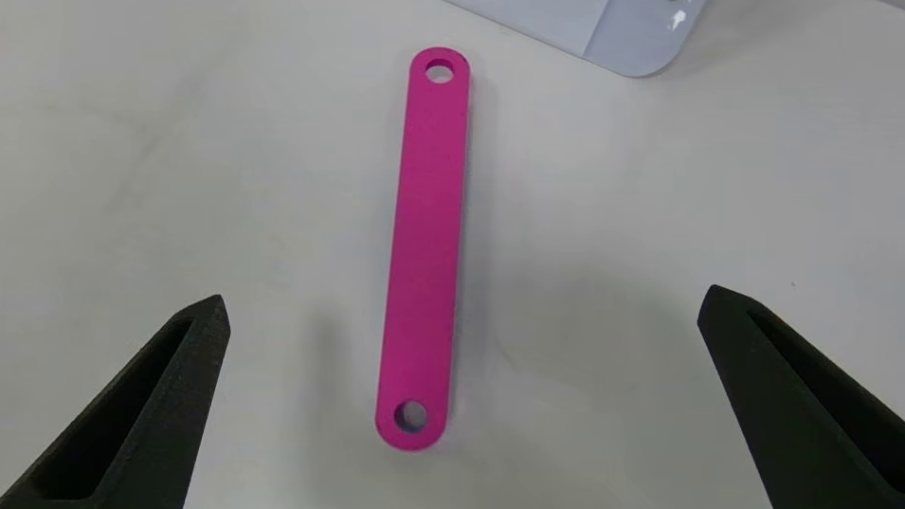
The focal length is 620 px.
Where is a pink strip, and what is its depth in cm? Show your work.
Pixel: (423, 282)
Edge pixels: (392, 246), (458, 252)
Apparent size = √((458 − 392)² + (252 − 246)²) = 66 px
Physical size ≈ 1.9 cm
Depth = focal length × physical size / apparent size = 620 × 1.9 / 66 = 17.8 cm
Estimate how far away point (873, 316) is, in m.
0.193
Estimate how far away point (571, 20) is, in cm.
21.0
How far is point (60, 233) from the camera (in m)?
0.197
